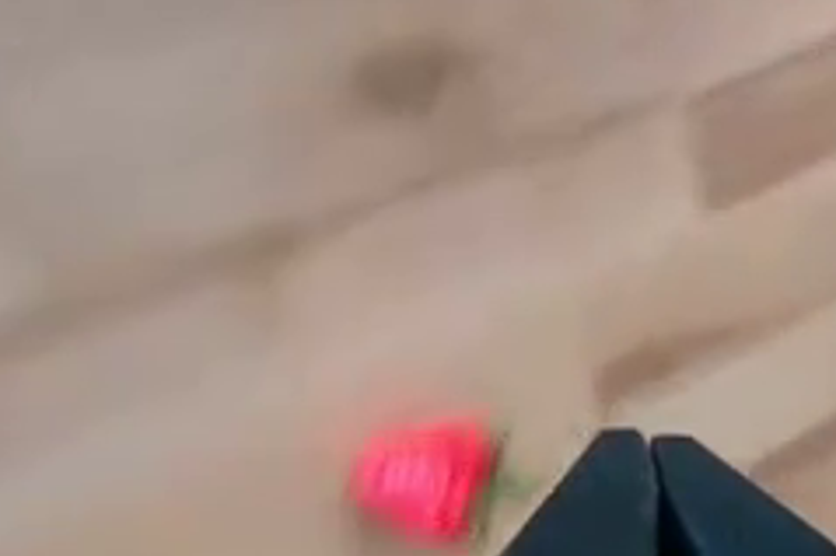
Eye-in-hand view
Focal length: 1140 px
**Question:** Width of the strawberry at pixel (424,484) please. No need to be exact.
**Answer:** 0.03 m.

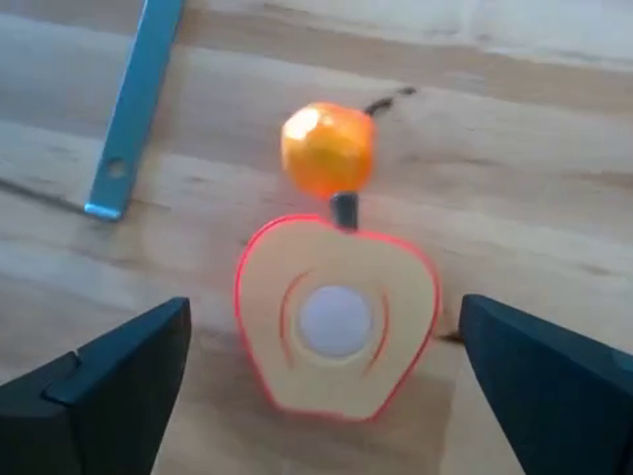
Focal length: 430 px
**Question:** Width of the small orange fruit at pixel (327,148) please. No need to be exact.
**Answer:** 0.03 m.

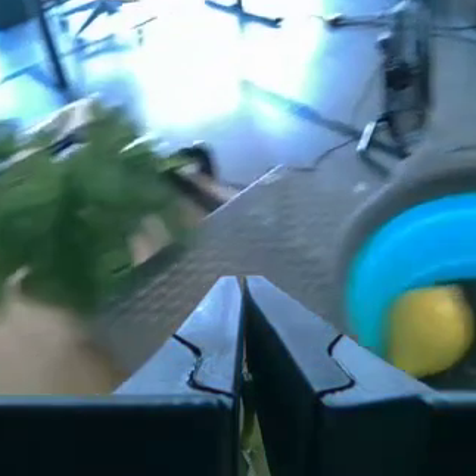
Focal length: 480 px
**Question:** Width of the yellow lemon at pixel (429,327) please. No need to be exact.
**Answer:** 0.05 m.

